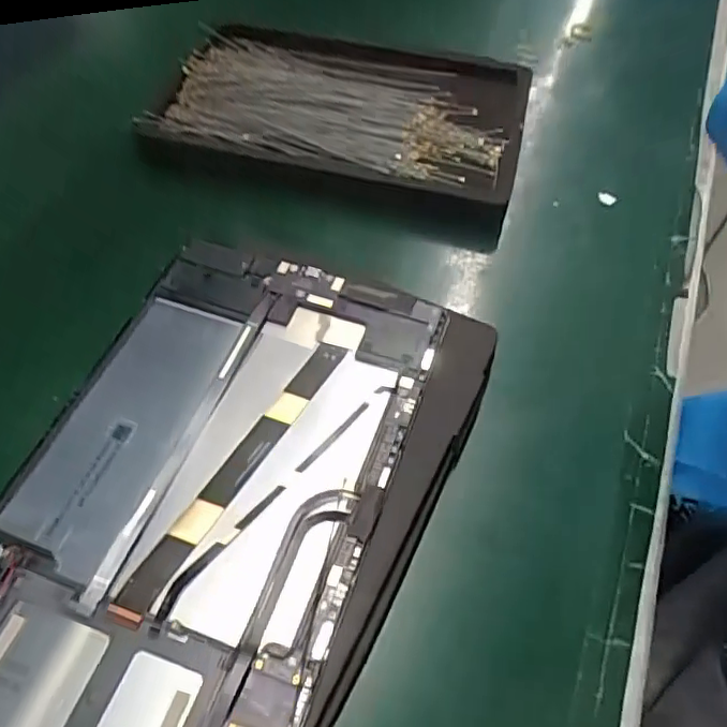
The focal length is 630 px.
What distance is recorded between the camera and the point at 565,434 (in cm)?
32.4

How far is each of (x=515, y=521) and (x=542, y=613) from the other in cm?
4.3

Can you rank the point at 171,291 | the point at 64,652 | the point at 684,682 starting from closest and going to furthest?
the point at 64,652 < the point at 684,682 < the point at 171,291

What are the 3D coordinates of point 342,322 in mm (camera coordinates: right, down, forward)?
(-11, -21, 319)

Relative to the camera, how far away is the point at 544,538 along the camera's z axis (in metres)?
0.29

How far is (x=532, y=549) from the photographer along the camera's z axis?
0.29m

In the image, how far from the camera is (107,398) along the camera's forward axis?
29.2cm

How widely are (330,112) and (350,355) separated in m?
0.20

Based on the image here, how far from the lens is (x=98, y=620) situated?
0.24 metres

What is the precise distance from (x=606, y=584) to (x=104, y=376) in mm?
247

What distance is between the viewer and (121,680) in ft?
0.74

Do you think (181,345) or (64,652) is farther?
(181,345)

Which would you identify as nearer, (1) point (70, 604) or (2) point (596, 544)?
(1) point (70, 604)

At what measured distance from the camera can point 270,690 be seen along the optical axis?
22.4 cm

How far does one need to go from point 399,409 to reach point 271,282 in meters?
0.10

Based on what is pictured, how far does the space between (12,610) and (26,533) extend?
0.03m

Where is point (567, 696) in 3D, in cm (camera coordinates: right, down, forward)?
(8.1, 13.2, 25.0)

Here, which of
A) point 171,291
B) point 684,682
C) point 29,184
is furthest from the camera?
point 29,184

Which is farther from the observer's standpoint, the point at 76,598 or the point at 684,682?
the point at 684,682

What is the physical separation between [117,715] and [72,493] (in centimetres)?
9.0

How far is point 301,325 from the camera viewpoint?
1.048 feet

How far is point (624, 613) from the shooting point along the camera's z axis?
0.878ft

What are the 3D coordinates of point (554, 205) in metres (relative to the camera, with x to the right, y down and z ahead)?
(0.124, -0.103, 0.410)
